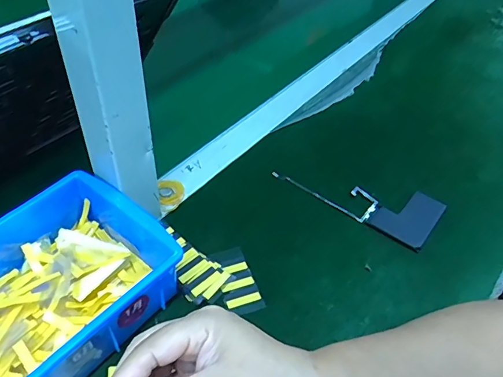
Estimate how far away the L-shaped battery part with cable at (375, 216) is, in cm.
47.8
